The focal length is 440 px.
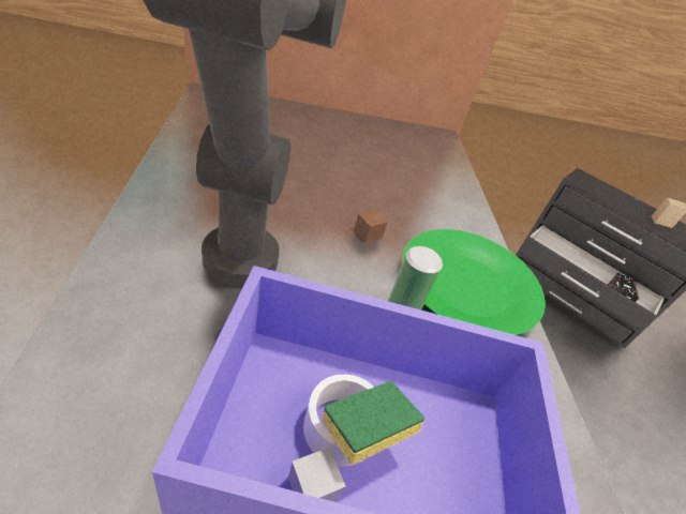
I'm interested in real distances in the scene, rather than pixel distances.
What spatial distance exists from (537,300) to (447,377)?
0.875 feet

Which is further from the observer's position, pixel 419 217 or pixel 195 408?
pixel 419 217

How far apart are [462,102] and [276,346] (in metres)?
0.933

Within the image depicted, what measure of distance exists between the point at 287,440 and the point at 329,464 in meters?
0.074

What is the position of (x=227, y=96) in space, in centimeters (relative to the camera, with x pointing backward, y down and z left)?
(-45.1, -16.5, 11.8)

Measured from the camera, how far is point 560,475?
42.9cm

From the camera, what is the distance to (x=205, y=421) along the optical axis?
448mm

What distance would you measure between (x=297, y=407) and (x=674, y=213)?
5.835ft

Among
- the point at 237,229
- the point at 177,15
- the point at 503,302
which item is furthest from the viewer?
the point at 503,302

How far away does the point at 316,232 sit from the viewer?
2.689 feet

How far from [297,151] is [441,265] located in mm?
541

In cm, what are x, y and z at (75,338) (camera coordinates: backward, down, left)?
(-56.8, 10.6, 34.7)

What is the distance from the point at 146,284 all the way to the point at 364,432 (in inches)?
15.77

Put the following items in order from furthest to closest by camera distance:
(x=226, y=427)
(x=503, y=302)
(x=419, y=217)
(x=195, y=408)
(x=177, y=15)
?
1. (x=419, y=217)
2. (x=503, y=302)
3. (x=226, y=427)
4. (x=195, y=408)
5. (x=177, y=15)

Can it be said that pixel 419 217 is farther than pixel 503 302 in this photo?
Yes

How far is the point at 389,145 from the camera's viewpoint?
113.6 cm

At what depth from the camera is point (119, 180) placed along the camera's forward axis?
2132mm

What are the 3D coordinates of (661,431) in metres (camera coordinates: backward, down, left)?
(-1.669, 0.663, -1.214)

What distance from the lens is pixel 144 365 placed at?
560 mm

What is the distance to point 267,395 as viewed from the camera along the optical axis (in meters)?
0.558

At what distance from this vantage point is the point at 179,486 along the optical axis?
14.69 inches

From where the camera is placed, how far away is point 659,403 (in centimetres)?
176.7
